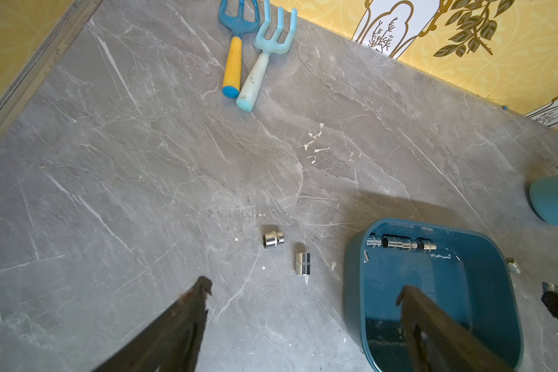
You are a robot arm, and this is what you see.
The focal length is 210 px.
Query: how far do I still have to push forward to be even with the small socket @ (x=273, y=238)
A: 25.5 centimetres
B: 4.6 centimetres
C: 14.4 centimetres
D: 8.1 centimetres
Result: C
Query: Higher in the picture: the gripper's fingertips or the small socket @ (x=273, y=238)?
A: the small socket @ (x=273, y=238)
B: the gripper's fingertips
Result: A
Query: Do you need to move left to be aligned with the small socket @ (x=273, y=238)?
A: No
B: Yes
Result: B
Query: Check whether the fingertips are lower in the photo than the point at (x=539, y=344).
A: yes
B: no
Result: B
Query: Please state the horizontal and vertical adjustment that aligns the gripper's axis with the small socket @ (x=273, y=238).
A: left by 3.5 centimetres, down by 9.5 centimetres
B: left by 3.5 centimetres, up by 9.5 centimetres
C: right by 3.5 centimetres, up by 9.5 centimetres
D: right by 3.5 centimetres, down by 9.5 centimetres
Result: A
